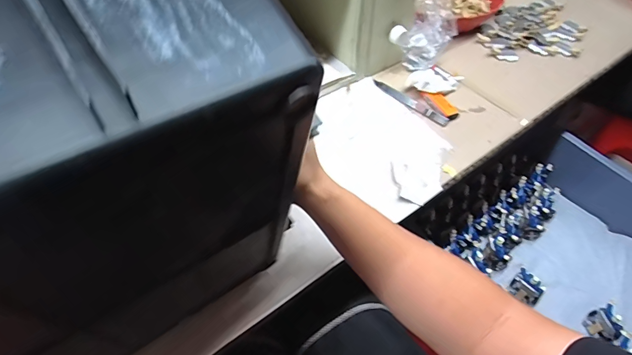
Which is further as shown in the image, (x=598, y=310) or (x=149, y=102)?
(x=598, y=310)

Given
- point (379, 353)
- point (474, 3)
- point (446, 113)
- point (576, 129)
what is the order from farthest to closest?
point (576, 129)
point (474, 3)
point (446, 113)
point (379, 353)

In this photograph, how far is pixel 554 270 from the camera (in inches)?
24.94

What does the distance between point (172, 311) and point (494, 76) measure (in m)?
0.637

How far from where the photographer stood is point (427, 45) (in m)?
0.586

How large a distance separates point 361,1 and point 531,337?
42.5 centimetres

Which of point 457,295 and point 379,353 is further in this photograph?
point 379,353

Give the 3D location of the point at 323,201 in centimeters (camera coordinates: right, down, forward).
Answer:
(0.7, 2.0, 31.3)

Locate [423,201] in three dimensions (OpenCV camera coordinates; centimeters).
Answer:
(13.0, 2.9, 44.2)

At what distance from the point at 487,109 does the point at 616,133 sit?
778 millimetres

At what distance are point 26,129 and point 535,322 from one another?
0.357 metres

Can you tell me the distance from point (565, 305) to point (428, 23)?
51.6 cm

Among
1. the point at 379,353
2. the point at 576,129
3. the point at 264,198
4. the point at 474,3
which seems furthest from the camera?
the point at 576,129

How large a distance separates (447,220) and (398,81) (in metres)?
0.264

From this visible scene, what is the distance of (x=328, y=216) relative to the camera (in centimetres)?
32.1

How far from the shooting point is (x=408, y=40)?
1.887 ft

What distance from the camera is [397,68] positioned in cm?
61.8

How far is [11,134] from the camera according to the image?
117mm

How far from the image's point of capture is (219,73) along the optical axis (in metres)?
0.139

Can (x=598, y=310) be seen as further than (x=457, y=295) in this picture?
Yes

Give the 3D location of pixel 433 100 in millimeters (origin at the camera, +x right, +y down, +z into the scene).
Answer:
(173, -113, 545)

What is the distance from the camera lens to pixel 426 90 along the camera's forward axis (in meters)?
0.548

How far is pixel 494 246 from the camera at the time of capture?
624 millimetres
